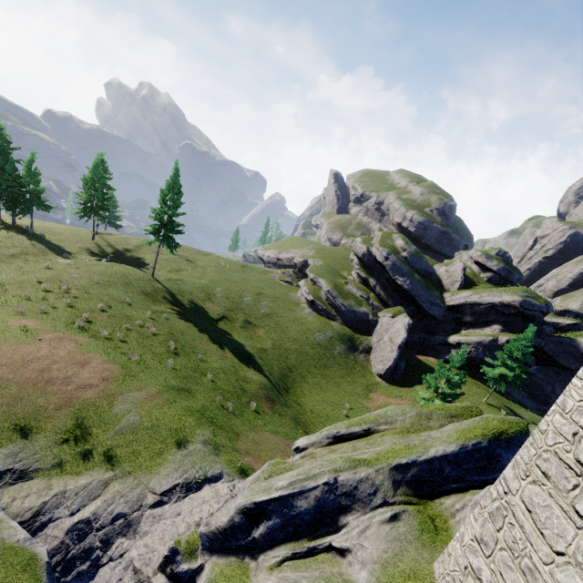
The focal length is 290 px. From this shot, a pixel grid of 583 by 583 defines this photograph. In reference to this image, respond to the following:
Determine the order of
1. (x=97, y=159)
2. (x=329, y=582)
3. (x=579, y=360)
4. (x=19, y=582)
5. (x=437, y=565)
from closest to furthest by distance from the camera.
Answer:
(x=437, y=565) < (x=329, y=582) < (x=19, y=582) < (x=579, y=360) < (x=97, y=159)

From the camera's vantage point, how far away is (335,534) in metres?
8.67

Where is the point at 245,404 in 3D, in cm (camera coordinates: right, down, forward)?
(-391, 957, 2480)

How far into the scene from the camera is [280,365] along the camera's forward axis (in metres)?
35.6

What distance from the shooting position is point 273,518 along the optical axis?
9.20 m

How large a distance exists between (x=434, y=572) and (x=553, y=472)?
4044mm

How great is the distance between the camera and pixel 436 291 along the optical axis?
146 feet

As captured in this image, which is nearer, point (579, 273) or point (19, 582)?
point (19, 582)

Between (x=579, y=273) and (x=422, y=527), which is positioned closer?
(x=422, y=527)

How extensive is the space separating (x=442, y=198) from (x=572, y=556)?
249 feet

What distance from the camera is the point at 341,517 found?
341 inches

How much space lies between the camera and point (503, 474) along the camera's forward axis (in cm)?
582

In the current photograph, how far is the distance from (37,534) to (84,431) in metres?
4.21

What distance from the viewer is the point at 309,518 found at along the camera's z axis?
352 inches

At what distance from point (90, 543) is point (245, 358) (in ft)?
69.8

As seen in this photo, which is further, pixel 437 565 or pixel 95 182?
pixel 95 182

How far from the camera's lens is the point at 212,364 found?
28.0 m

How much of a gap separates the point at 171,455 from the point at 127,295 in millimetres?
23165

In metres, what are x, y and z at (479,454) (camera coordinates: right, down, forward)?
(5.40, 4.67, 8.37)

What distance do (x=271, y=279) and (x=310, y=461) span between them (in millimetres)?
47648

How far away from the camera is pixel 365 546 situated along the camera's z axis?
7.84 meters

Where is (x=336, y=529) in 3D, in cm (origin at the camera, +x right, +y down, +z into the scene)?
(135, 711, 870)

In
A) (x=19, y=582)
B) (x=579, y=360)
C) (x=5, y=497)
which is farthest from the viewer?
(x=579, y=360)
